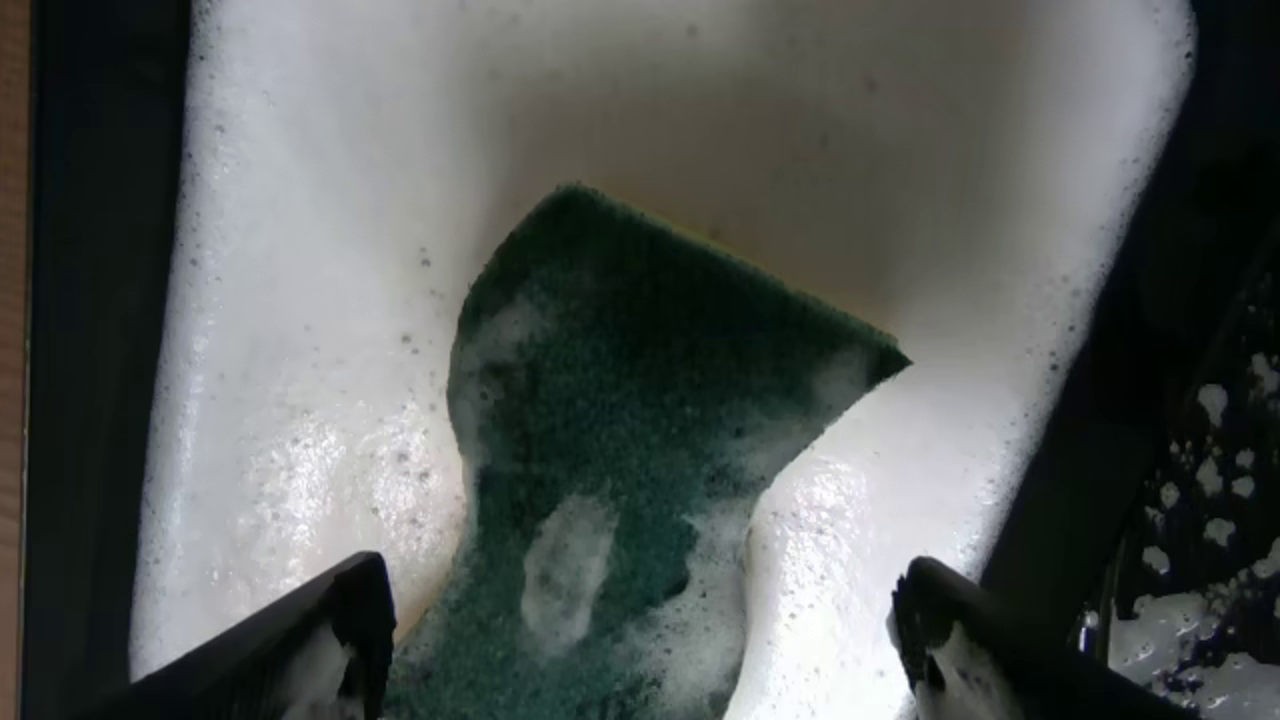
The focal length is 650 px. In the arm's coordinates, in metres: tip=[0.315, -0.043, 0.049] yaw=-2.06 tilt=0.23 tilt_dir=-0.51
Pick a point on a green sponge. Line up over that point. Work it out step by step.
Green sponge: pixel (655, 373)
Going straight down, the gripper lands at: (639, 536)
Gap right in the image ≈ 0.002 m
Gap up in the image ≈ 0.030 m
Image right, in the arm's axes = (cos(yaw), sin(yaw)) = (cos(-2.06), sin(-2.06)) = (-0.470, -0.883)
Image up, in the arm's axes = (-sin(yaw), cos(yaw)) = (0.883, -0.470)
Move = gap right * image right + gap up * image up = 0.002 * (-0.470, -0.883) + 0.030 * (0.883, -0.470) = (0.026, -0.016) m
Goal = tip + move = (0.315, -0.043) + (0.026, -0.016) = (0.341, -0.059) m
Distance to move = sqrt(0.026^2 + (-0.016)^2) = 0.031 m
Lined up before the move (within 0.02 m)? 0.031 >= 0.02, so no
